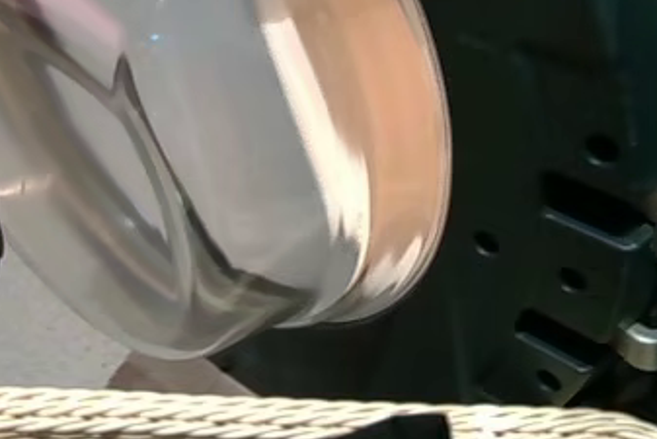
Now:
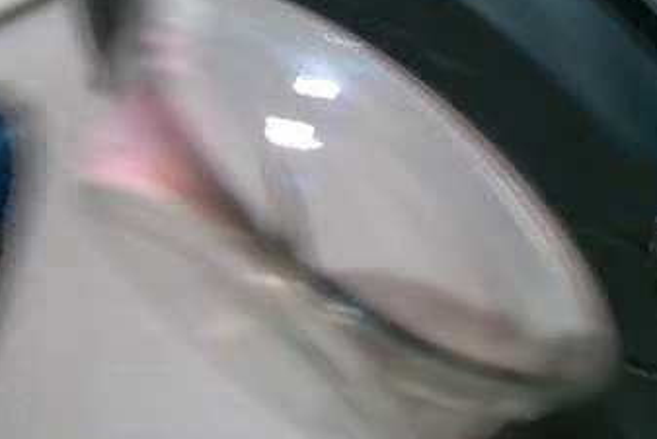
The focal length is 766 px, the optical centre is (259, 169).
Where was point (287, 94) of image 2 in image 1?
out of view
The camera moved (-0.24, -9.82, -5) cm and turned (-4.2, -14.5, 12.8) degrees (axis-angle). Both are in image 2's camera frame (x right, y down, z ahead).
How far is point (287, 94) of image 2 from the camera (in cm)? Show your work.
Same point in image 1: out of view, so can't triangulate
Depth ≈ 30.5 cm
